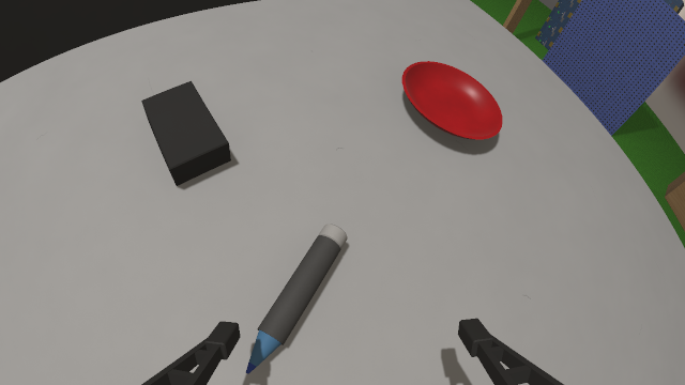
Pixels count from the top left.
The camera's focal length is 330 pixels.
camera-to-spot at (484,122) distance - 0.279 m
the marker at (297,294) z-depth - 0.159 m
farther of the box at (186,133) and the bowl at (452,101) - the bowl
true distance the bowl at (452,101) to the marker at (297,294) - 0.229 m
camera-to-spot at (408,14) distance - 0.386 m
